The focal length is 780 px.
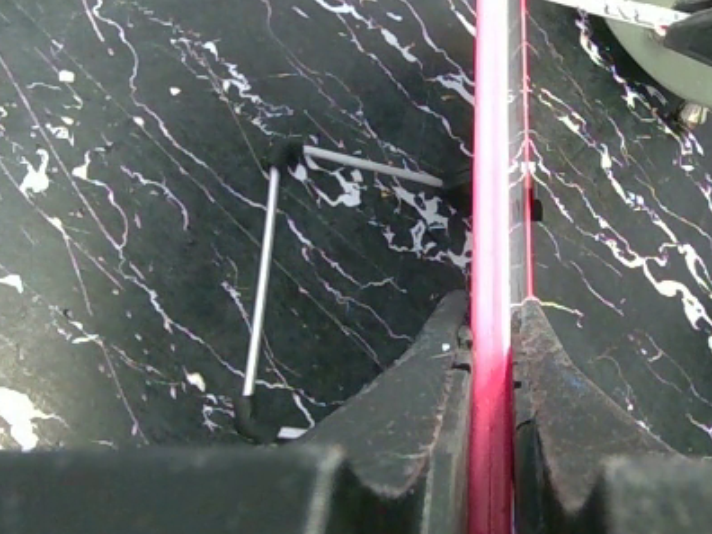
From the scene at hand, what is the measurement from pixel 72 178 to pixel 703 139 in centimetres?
50.4

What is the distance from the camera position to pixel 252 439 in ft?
1.178

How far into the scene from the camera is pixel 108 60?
39.3 cm

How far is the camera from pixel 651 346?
0.506 metres

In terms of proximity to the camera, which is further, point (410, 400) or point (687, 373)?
point (687, 373)

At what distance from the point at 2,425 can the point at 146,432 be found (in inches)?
2.01

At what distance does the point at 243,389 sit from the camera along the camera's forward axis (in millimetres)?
366

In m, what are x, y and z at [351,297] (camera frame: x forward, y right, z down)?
(0.410, 0.000, 0.015)

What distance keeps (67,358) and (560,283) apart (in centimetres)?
28.5

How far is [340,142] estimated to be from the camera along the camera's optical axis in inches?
17.41

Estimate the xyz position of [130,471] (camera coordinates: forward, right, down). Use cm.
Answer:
(3.5, -0.9, 0.9)

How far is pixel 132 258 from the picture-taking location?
364 millimetres

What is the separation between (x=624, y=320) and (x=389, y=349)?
7.33 inches

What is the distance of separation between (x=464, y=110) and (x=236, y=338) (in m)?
0.222

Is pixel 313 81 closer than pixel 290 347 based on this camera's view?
No

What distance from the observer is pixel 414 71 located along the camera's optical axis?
491 millimetres

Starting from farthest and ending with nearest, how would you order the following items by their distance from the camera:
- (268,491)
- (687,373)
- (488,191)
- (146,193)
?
(687,373) → (146,193) → (488,191) → (268,491)

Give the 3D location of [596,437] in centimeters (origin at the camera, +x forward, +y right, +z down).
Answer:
(7.7, 2.5, 1.8)

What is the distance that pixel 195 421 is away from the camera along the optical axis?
352 mm

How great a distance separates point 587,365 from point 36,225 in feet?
1.016

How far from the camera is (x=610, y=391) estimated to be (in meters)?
0.473

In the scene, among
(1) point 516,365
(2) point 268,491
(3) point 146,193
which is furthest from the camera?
(3) point 146,193

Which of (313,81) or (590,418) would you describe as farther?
(313,81)
